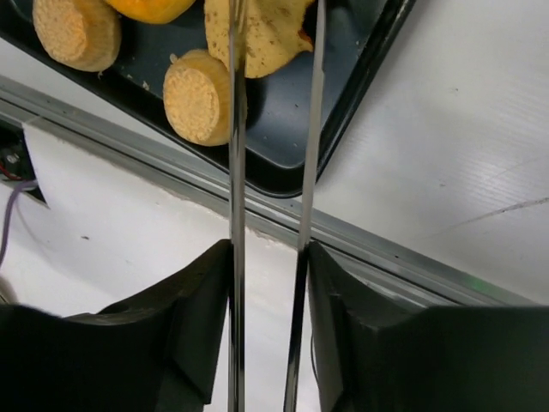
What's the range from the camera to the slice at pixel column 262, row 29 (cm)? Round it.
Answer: 20 cm
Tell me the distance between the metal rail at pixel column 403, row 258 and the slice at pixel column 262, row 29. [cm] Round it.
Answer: 20 cm
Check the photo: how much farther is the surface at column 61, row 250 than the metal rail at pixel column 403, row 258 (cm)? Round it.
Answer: 24 cm
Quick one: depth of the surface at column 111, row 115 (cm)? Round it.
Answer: 32 cm
